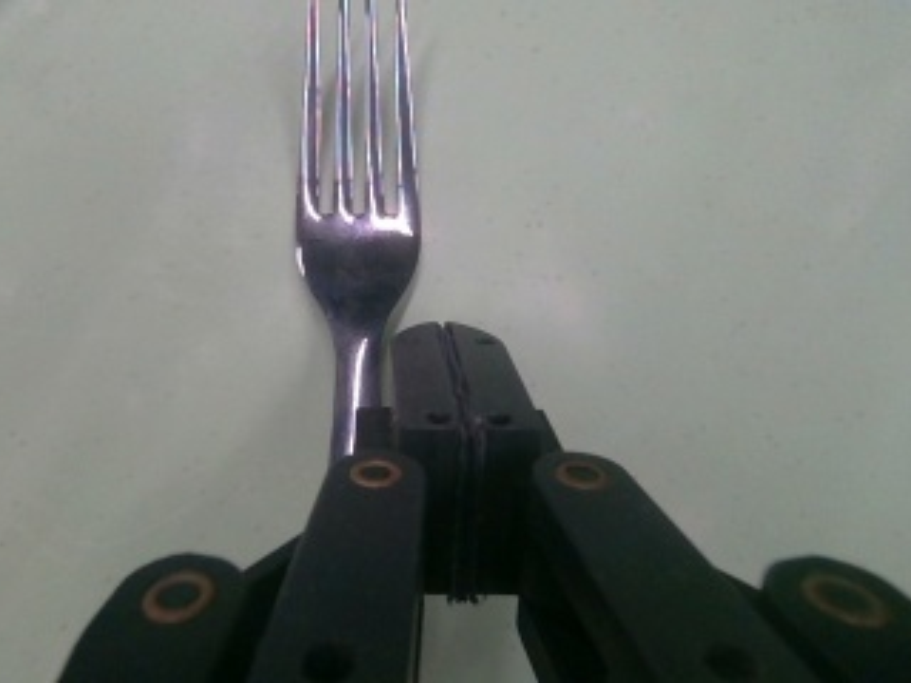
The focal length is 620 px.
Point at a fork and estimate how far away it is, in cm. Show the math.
Location: (357, 234)
Opposite edges: (297, 231), (419, 231)
Span in pixels = 419 - 297 = 122 px
True span ≈ 2.4 cm
Distance = focal length * true span / span in pixels = 620 * 2.4 / 122 = 12.2 cm
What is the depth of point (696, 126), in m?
0.133
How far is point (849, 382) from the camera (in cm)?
11.8
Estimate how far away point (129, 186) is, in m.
0.125
